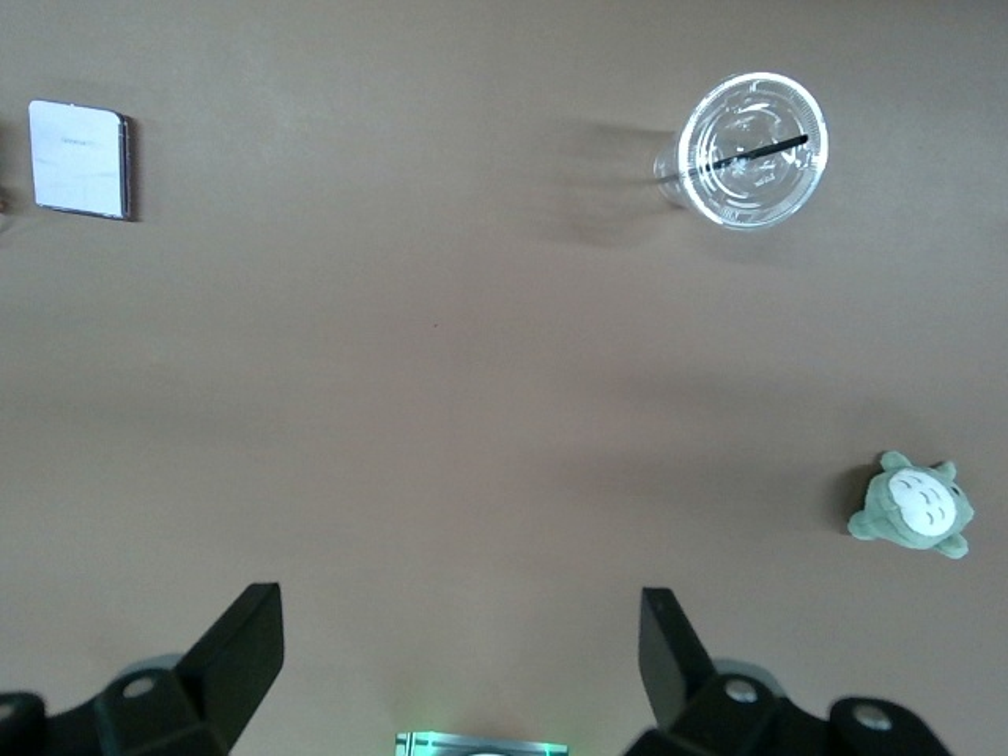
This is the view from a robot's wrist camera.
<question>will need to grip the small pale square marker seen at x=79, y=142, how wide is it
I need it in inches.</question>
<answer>3.1in.</answer>
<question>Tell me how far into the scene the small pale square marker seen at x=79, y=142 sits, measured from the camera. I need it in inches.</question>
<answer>19.7in.</answer>
